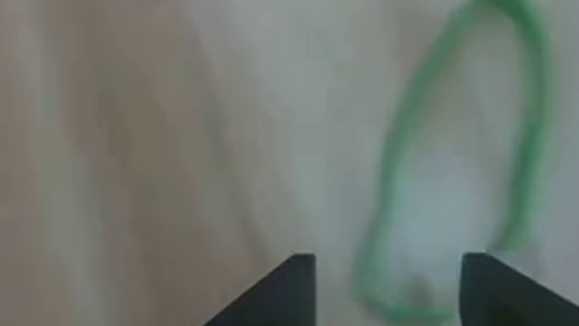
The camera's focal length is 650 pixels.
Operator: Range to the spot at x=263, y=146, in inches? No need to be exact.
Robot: Its depth is about 5 inches.
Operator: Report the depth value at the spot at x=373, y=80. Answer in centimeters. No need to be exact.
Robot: Approximately 14 centimeters.
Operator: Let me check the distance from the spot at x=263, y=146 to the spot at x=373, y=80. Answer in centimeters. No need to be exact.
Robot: The distance is about 3 centimeters.
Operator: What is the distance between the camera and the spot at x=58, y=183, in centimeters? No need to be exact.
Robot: 14 centimeters, roughly.
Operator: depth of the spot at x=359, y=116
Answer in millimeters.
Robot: Roughly 140 millimeters.
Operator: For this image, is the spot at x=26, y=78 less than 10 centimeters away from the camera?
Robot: no
